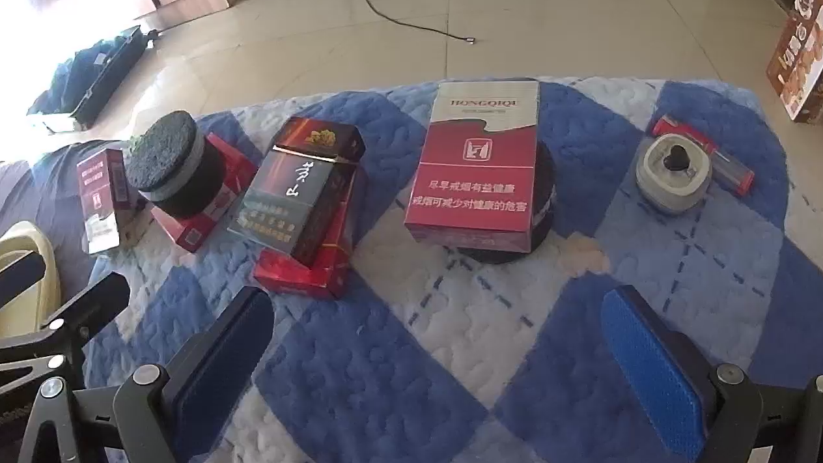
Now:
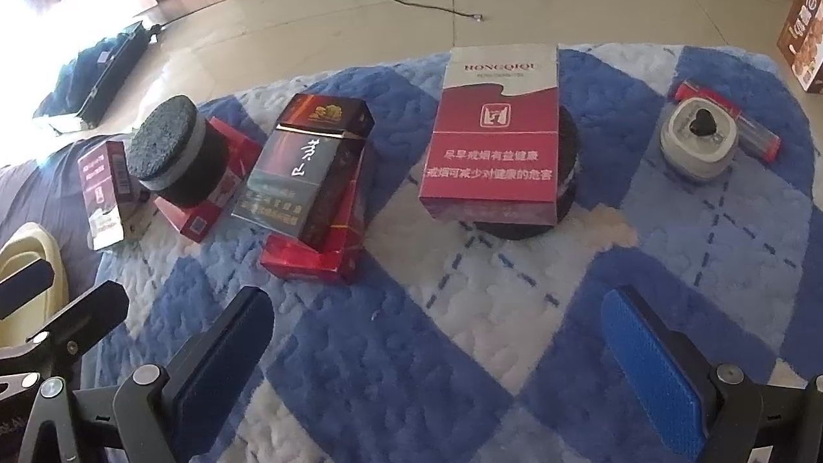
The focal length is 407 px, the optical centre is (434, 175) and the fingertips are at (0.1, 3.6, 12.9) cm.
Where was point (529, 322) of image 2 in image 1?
[504, 340]
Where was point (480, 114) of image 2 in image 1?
[464, 148]
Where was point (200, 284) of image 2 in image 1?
[193, 294]
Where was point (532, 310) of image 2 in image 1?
[508, 330]
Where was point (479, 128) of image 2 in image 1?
[462, 161]
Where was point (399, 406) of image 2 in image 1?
[380, 414]
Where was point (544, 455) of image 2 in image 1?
out of view
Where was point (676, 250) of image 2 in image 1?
[647, 276]
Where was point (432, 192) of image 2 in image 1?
[416, 219]
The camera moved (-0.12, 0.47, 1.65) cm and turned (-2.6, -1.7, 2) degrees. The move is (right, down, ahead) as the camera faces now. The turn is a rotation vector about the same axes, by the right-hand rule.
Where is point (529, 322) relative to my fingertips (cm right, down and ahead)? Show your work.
Same point in image 1: (504, 340)
Lens distortion: small
Corrected for the turn = (504, 340) rotated by (2.6, 1.7, -2) degrees = (521, 317)
Shift in x = 521 - 529 = -8 px, too small to triangulate
Depth ~ 21.0 cm
Right of the camera ~ 5.2 cm
Down from the camera ~ 8.1 cm
Offset = (right, down, depth) - fingertips = (5.2, 8.1, 21.0) - (0.1, 3.6, 12.9) = (5.1, 4.5, 8.1) cm
Between the fingers? no
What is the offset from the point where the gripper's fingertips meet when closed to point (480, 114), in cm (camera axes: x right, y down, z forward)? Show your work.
Same point in image 1: (464, 148)
Lens distortion: small
Corrected for the turn = (464, 148) rotated by (2.6, 1.7, -2) degrees = (475, 128)
Shift in y = 128 - 114 = 14 px
Pixels from centre = 128 - 175 = -47 px
Depth = (focal length * move down - pixels from centre * move ahead) / shift = (407 * 0.47 - (-47) * 1.65) / 14 = (191.29 - (-77.55)) / 14 = 268.84 / 14 = 19.2 cm
Right of the camera = (x - centre x) * depth / focal length = (480 - 434) * 19.2 / 407 = 2.2 cm
Down from the camera = (y - centre y) * depth / focal length = (114 - 175) * 19.2 / 407 = -2.9 cm
Offset = (right, down, depth) - fingertips = (2.2, -2.9, 19.2) - (0.1, 3.6, 12.9) = (2.1, -6.5, 6.3) cm
Between the fingers? no
